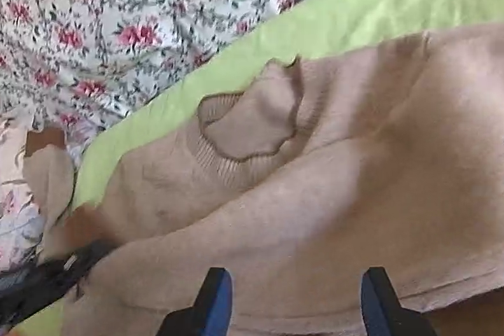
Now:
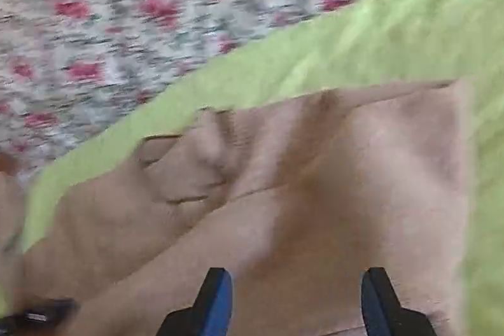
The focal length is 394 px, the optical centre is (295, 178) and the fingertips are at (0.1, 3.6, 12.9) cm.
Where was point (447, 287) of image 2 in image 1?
out of view
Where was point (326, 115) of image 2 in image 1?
[406, 60]
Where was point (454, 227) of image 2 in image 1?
out of view
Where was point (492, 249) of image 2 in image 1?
out of view
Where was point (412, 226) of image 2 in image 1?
out of view
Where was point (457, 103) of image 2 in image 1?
out of view
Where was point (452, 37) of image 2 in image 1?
out of view
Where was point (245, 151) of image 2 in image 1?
[319, 102]
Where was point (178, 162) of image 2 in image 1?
[243, 118]
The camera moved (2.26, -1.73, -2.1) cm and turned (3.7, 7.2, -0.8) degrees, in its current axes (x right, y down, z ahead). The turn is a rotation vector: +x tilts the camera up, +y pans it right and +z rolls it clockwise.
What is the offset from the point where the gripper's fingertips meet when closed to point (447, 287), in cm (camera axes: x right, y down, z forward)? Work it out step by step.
Match in image 1: out of view, so can't triangulate
Depth ~ 15.9 cm
Right of the camera ~ 6.7 cm
Down from the camera ~ 4.8 cm
From the fingertips = (right, down, depth) - fingertips = (6.7, 4.8, 15.9) - (0.1, 3.6, 12.9) = (6.6, 1.2, 3.0) cm
Would the fingertips close on that exact spot? no
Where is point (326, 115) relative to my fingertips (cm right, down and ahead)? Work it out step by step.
Match in image 1: (406, 60)
Lens distortion: too large to triangulate
Depth ~ 29.2 cm
Right of the camera = (x - centre x) * depth / focal length = (326 - 295) * 29.2 / 394 = 2.3 cm
Down from the camera = (y - centre y) * depth / focal length = (115 - 178) * 29.2 / 394 = -4.7 cm
From the fingertips = (right, down, depth) - fingertips = (2.3, -4.7, 29.2) - (0.1, 3.6, 12.9) = (2.2, -8.3, 16.3) cm
Would the fingertips close on that exact spot? no
